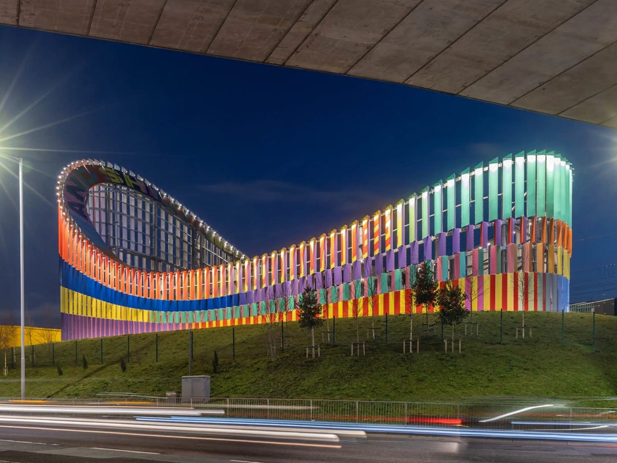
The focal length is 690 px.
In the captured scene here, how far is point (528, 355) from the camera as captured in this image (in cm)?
3788

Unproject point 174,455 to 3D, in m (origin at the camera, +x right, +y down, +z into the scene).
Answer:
(-3.04, 5.06, 15.56)

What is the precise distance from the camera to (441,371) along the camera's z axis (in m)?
35.6

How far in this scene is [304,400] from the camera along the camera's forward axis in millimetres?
25193

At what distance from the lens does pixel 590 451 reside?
1703cm

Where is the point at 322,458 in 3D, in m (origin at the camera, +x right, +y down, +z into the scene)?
(0.31, 5.00, 15.16)

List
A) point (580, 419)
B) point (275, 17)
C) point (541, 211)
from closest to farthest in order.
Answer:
point (275, 17), point (580, 419), point (541, 211)

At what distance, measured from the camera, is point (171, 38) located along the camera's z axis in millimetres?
7830

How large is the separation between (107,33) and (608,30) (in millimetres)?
5416

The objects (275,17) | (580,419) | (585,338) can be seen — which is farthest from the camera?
(585,338)

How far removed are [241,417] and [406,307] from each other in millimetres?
31139

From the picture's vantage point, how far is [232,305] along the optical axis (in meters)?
79.0

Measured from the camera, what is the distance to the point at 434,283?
4322 cm

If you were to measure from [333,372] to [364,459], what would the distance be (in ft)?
74.8

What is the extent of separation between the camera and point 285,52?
26.9ft

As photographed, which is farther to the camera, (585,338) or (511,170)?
(511,170)

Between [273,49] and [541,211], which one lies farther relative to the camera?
[541,211]

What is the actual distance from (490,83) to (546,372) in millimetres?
29386

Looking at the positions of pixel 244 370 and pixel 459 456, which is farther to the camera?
pixel 244 370

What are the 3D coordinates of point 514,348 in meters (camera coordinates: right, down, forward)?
(11.81, 6.73, 39.20)

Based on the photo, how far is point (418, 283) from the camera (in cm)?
4315

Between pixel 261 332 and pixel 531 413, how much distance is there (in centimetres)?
3399

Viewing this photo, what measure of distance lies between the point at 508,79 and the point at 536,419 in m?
16.2
